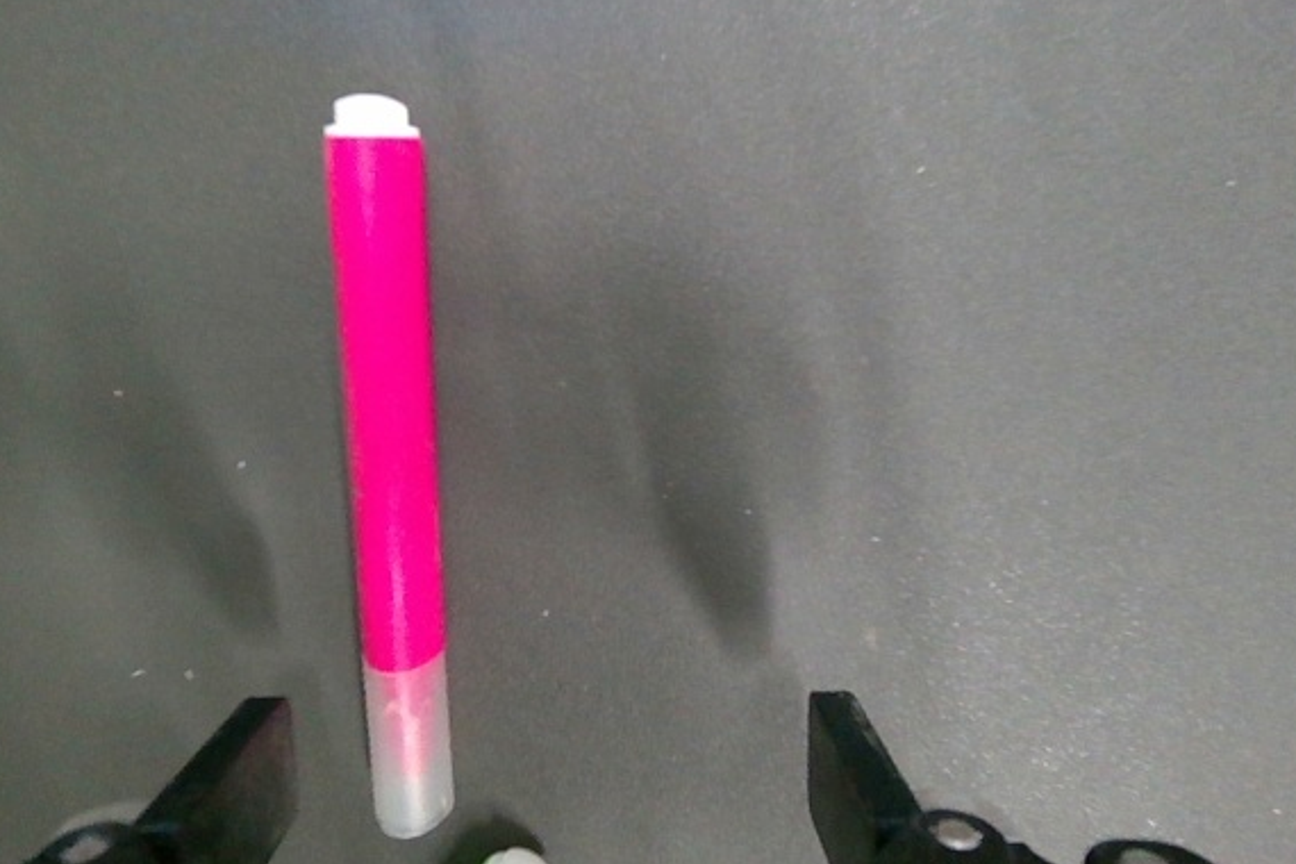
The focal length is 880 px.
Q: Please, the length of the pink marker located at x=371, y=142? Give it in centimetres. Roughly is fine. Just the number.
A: 13
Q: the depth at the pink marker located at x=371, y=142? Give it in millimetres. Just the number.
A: 131
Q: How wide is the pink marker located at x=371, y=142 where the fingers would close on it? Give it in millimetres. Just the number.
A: 14
